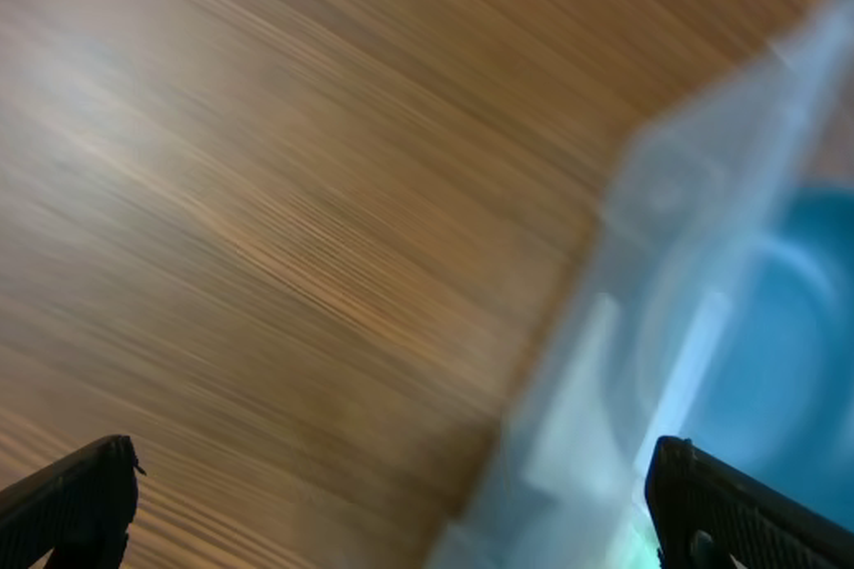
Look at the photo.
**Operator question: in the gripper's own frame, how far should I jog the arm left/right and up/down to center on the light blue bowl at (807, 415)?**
right by 0.26 m and down by 0.15 m

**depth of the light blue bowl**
0.33 m

